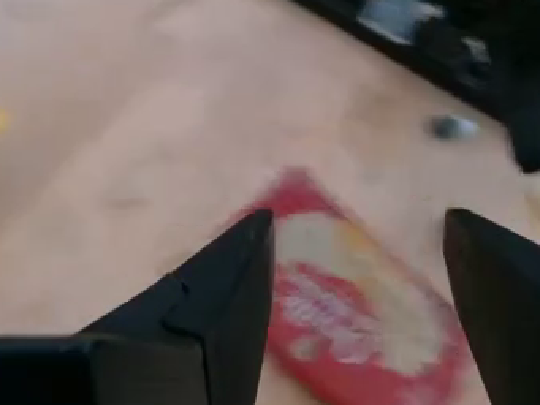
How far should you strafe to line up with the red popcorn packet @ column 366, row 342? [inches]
About 0.8 in to the right, I think.
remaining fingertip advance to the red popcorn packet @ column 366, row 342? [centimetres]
I'd say 13.4 cm.
